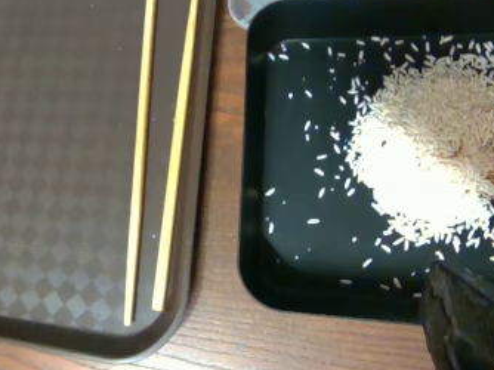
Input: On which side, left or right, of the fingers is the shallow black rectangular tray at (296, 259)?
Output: Right for the shallow black rectangular tray at (296, 259).
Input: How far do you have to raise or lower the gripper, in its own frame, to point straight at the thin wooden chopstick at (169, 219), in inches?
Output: The gripper should go 4.6 in down.
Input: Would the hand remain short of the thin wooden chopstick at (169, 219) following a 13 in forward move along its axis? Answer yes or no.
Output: No.
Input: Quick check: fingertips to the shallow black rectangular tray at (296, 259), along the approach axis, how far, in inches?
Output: That'd be 6.5 in.
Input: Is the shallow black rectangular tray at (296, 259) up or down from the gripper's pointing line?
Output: Move the gripper down.
